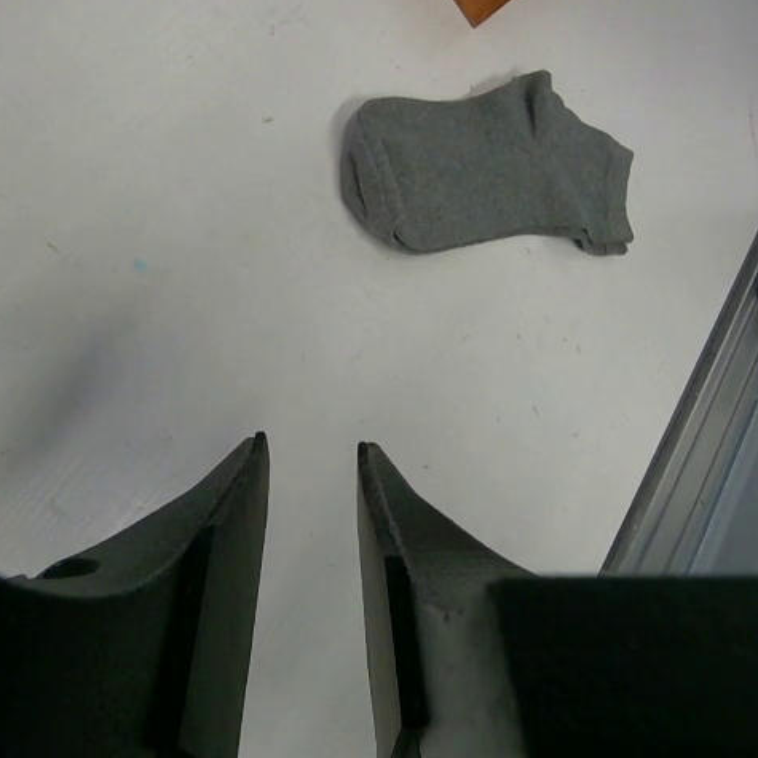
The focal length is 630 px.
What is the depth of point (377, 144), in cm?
32.5
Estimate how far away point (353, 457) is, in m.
0.337
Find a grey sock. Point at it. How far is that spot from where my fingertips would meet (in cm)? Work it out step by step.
Where the fingertips would meet: pixel (311, 453), depth ~ 14.9 cm
Grey sock: pixel (500, 163), depth ~ 38.4 cm
Ahead = object depth - fingertip depth = 38.4 - 14.9 = 23.5 cm
Right of the fingertips ~ 10.7 cm
Down from the fingertips ~ -15.1 cm
Total distance = sqrt(ahead**2 + right**2 + down**2) = sqrt(23.5**2 + 10.7**2 + (-15.1)**2) = 29.9 cm
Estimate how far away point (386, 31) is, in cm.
36.0
